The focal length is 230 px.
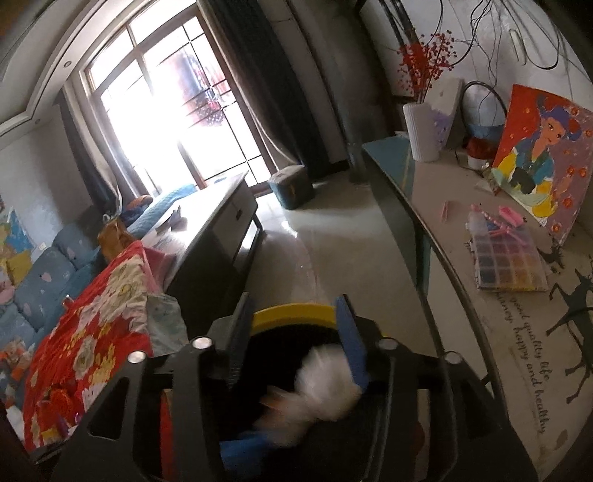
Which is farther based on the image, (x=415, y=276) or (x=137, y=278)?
(x=415, y=276)

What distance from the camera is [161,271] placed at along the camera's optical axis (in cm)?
68.3

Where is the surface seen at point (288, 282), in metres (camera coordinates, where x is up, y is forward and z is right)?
(-0.186, 1.090, -0.030)

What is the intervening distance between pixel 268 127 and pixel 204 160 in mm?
965

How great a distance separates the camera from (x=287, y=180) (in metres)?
1.551

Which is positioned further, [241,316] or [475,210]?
[475,210]

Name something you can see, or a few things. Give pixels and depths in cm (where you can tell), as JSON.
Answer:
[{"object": "white wrapper", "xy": [326, 382]}, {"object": "blue wrapper", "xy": [241, 449]}, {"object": "bead box", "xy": [508, 263]}, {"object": "glass-topped counter", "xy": [463, 229]}, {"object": "low dark cabinet", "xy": [222, 229], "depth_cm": 107.6}]

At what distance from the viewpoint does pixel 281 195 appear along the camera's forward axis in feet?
5.312

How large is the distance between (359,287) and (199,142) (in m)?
2.095

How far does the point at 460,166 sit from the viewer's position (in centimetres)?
52.1

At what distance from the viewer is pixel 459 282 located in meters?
0.290

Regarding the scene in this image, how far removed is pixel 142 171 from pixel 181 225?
1.868 meters

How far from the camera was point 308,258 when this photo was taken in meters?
1.171

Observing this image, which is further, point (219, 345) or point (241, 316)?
point (241, 316)

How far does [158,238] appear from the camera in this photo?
106.6cm

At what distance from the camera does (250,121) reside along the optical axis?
1.843 metres

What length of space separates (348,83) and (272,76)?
0.577 meters

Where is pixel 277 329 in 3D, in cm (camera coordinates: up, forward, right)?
(-11.2, 28.3, -2.3)
